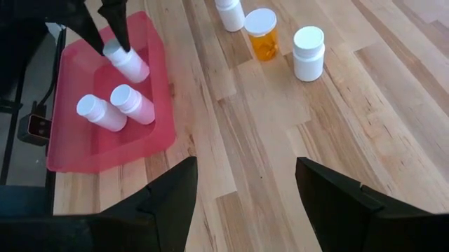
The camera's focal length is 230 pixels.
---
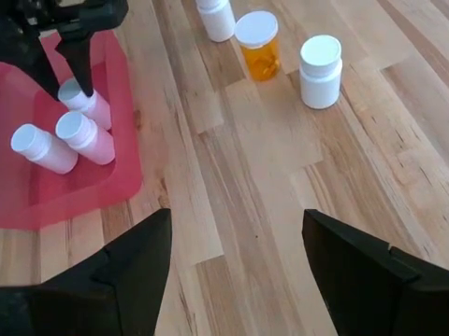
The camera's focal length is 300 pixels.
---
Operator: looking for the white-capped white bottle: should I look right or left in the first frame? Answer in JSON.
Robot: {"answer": "left"}
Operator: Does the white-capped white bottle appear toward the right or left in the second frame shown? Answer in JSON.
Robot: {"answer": "right"}
